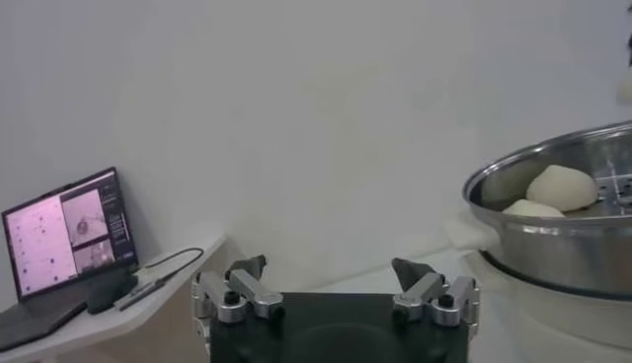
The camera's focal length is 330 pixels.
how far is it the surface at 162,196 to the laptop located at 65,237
26.2 centimetres
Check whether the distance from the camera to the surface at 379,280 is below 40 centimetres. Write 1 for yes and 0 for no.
0
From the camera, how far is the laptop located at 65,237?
79.7 centimetres
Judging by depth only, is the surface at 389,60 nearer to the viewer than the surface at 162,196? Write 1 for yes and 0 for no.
1
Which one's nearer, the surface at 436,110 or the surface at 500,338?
The surface at 500,338
